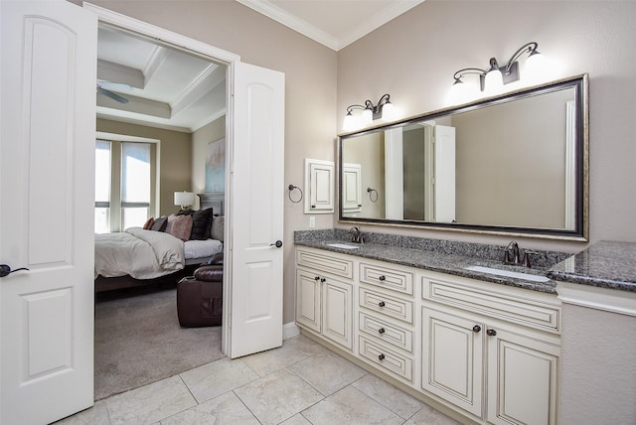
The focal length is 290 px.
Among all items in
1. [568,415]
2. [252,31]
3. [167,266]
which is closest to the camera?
[568,415]

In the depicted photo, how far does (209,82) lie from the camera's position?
14.5ft

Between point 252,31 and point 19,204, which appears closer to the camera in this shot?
point 19,204

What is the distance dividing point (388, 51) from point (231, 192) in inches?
74.0

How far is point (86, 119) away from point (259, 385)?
6.61 ft

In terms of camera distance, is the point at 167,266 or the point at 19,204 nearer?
the point at 19,204

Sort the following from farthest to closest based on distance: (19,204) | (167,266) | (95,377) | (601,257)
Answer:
(167,266) > (95,377) > (19,204) > (601,257)

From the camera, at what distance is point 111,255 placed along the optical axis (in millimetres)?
3496

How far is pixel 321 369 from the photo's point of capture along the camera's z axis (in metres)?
2.19

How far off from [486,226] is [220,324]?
8.62 feet

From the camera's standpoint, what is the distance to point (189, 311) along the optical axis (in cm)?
289

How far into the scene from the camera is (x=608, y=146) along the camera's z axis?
1510 millimetres

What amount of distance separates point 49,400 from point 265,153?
2.05 metres

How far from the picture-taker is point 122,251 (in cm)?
356

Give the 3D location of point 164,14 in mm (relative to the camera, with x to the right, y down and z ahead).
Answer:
(-1078, -1392, 2029)

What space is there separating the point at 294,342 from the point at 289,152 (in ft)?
5.78

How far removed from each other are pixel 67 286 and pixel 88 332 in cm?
31

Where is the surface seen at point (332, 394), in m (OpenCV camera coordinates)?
(0.09, 1.20, 1.90)

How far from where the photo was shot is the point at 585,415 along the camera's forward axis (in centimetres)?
81

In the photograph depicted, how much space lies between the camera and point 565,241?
1.63 metres

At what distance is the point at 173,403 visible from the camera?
5.90 feet

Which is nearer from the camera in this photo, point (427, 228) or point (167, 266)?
point (427, 228)

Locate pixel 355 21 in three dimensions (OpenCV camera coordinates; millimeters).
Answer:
(351, -1803, 2725)
